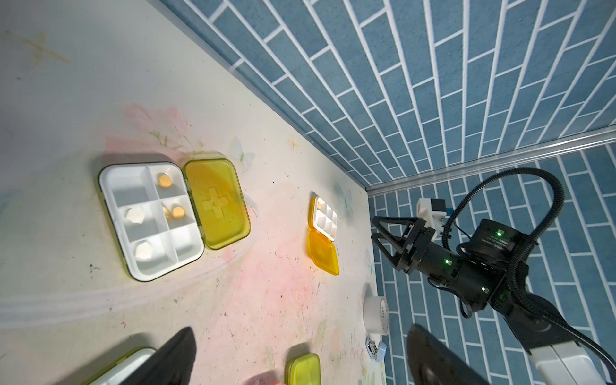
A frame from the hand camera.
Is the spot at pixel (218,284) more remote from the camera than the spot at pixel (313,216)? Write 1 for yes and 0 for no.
0
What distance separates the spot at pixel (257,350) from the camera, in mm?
283 millimeters.
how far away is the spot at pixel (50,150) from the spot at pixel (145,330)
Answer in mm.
153 millimeters.
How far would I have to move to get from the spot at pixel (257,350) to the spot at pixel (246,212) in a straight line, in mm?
169 millimeters.
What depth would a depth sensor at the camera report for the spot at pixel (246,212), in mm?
293 millimeters.
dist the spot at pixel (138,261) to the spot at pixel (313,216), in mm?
298 millimeters.
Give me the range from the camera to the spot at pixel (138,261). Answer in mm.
187 millimeters.
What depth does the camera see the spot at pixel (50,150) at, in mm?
160 millimeters.
